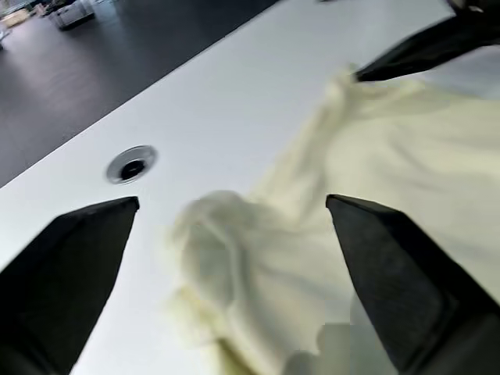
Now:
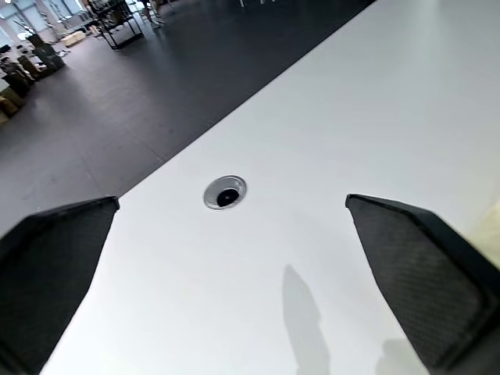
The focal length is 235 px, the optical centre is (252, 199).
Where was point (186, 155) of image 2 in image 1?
[97, 127]
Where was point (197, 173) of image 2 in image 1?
[105, 145]
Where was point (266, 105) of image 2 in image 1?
[193, 74]
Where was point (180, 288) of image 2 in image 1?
hidden
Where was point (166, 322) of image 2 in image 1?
hidden
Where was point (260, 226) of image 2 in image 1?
[161, 198]
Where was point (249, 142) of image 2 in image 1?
[169, 112]
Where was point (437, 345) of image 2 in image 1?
on the gripper
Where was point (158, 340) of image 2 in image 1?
hidden
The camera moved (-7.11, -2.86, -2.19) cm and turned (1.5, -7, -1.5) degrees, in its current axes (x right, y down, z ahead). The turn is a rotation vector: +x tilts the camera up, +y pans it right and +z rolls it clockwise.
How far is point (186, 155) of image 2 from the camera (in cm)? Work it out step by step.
Match in image 1: (97, 127)
Lens distortion: small
With the camera's turn undone = (97, 127) rotated by (-1.5, 7, 1.5) degrees = (138, 135)
Disparity in x = 138 - 186 = -48 px
Pixels from centre = 138 - 252 = -114 px
Depth = (focal length × move right - pixels from centre × move ahead) / disparity = (235 × (-7.11) - (-114) × (-2.19)) / (-48) = (-1670.85 - 249.66) / (-48) = -1920.51 / (-48) = 40.0 cm
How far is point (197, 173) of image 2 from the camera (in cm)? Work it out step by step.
Match in image 1: (105, 145)
Lens distortion: small
With the camera's turn undone = (105, 145) rotated by (-1.5, 7, 1.5) degrees = (144, 151)
Disparity in x = 144 - 197 = -53 px
Pixels from centre = 144 - 252 = -108 px
Depth = (focal length × move right - pixels from centre × move ahead) / disparity = (235 × (-7.11) - (-108) × (-2.19)) / (-53) = (-1670.85 - 236.52) / (-53) = -1907.37 / (-53) = 36.0 cm
